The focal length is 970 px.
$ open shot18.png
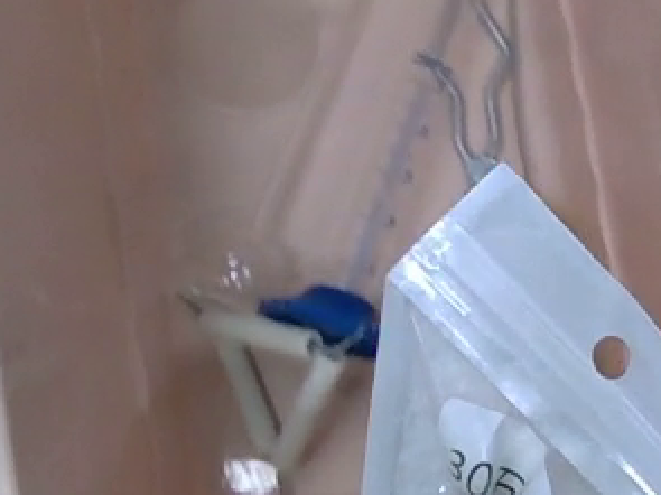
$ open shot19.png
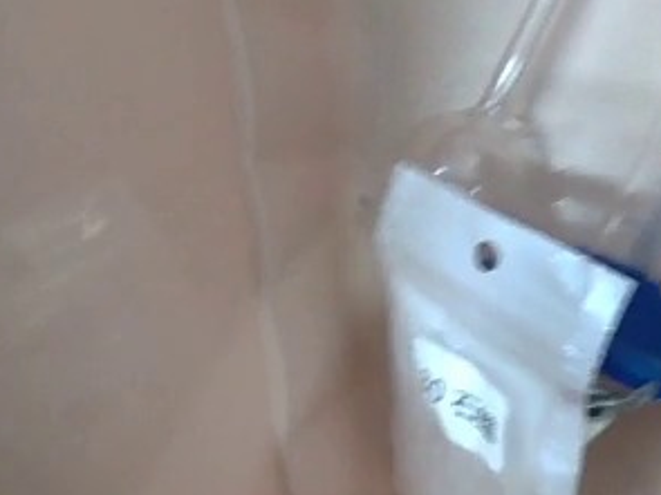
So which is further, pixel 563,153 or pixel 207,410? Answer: pixel 563,153
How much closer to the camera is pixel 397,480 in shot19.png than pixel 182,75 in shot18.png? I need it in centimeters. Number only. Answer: 18.5
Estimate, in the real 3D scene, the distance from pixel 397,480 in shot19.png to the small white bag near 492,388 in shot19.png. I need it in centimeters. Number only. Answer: 6.0
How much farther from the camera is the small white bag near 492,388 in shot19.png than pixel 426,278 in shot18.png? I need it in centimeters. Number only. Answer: 5.9
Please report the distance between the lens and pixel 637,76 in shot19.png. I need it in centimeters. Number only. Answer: 21.3
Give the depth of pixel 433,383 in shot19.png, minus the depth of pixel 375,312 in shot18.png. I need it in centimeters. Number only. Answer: -15.9
